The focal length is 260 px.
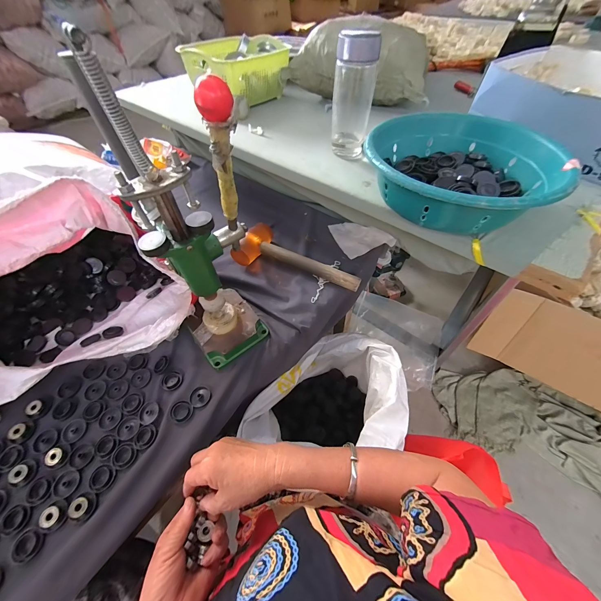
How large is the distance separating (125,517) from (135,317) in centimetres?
32.2

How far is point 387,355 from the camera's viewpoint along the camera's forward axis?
56.2 cm

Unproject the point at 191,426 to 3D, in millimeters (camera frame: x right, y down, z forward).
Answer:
(-168, 194, 403)

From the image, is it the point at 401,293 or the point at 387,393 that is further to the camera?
the point at 401,293

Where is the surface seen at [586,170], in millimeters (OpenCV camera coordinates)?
(493, -225, 451)

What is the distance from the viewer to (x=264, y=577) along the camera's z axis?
0.235 m

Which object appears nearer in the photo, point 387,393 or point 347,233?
point 387,393

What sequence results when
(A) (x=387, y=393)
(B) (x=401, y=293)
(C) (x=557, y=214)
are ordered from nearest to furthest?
(C) (x=557, y=214), (A) (x=387, y=393), (B) (x=401, y=293)

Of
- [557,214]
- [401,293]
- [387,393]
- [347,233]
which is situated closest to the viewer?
[557,214]

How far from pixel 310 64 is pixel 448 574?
933 mm

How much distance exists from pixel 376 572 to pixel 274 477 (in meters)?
0.133

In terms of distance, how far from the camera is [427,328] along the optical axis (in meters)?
0.841

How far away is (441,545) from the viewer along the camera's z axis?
195 mm

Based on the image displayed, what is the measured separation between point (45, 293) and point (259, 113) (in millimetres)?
633

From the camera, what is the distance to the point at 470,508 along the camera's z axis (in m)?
0.241

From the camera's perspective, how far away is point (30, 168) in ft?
1.680

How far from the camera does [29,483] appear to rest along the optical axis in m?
0.364

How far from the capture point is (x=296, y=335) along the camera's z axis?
500mm

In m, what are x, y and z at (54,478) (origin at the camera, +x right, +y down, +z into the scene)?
(-0.347, 0.251, 0.370)

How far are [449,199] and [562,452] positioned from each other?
0.974 m

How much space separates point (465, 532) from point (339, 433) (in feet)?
1.538

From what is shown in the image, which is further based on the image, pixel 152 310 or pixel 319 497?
pixel 152 310

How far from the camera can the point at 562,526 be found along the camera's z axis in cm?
71.2
